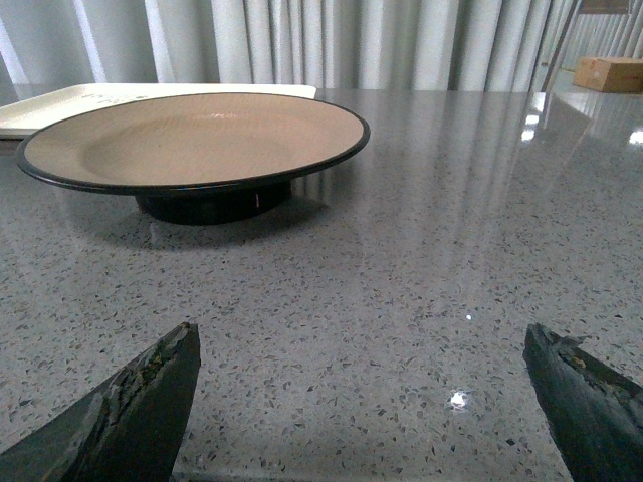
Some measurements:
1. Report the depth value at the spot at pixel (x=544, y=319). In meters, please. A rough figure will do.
Roughly 0.18 m from the viewpoint.
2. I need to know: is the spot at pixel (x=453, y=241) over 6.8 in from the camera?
Yep.
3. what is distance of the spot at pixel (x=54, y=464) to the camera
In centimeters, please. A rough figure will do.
It's about 6 cm away.
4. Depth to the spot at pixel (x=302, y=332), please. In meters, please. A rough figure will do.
About 0.17 m from the camera.
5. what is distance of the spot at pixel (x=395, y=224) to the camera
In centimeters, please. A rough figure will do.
26 cm.
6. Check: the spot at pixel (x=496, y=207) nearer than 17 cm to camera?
Nope.
